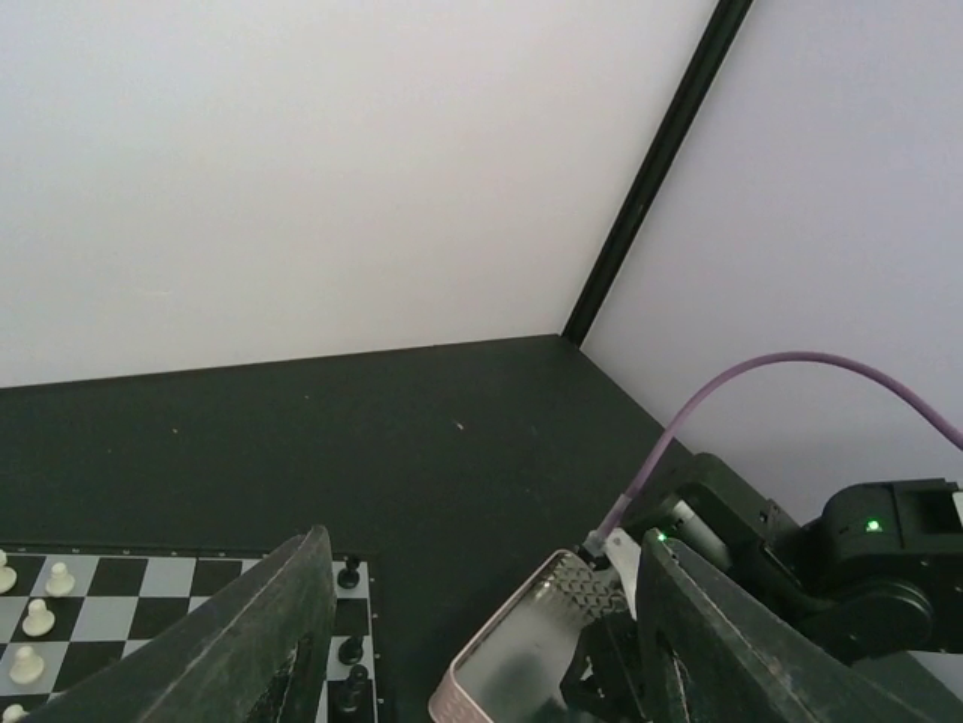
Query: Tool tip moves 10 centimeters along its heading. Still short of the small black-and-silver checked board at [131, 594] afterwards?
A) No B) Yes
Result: B)
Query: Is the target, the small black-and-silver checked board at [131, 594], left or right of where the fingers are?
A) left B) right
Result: A)
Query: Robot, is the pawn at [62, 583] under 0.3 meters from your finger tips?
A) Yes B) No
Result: B)
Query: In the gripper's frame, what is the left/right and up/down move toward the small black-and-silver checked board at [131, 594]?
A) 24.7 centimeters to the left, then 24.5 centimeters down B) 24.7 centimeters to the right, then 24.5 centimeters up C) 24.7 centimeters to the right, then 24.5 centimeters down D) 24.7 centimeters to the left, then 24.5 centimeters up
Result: A)
